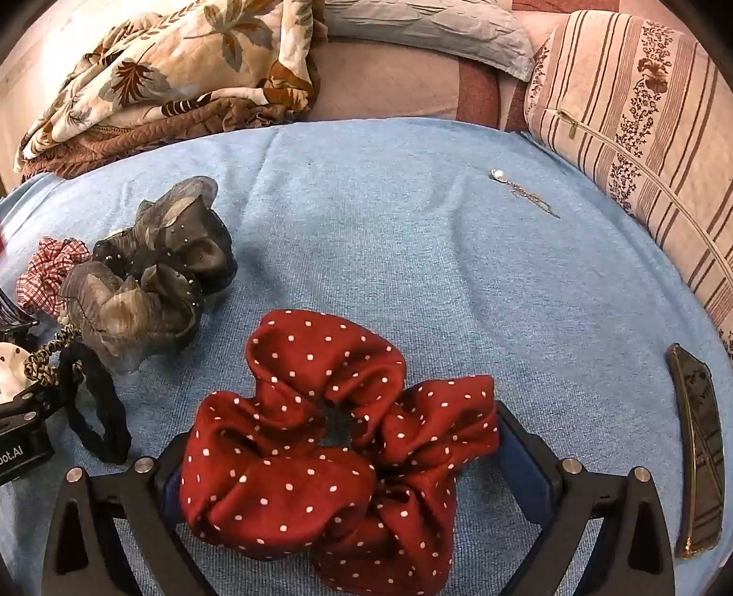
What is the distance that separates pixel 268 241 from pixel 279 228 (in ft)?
0.048

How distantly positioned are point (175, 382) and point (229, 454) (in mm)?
65

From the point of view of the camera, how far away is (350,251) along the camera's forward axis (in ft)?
0.549

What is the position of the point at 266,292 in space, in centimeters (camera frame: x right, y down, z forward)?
(-5.1, -0.3, 14.4)

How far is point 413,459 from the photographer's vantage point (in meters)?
0.074

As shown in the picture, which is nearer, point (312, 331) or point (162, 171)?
point (312, 331)

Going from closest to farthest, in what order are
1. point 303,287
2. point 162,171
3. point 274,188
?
point 303,287
point 274,188
point 162,171

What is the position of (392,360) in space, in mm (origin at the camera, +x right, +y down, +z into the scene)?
(8, 20, 91)

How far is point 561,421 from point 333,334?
10.8 cm

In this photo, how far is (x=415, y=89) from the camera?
0.398 m

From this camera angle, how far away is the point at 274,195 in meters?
0.211

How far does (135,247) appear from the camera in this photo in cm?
11.0

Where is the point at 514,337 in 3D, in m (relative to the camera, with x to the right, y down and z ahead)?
(0.074, 0.019, 0.133)

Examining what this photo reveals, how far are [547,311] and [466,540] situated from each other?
128mm

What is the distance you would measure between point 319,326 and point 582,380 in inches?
5.25

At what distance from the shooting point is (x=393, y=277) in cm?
15.6

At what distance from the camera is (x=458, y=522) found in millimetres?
76

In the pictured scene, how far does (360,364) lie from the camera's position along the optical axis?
9.0 cm

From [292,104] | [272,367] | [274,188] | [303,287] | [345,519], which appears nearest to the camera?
[345,519]

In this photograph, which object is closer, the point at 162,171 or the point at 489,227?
the point at 489,227

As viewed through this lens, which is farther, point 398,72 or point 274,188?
point 398,72

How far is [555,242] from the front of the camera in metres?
0.199

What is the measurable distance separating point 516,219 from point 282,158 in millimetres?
227
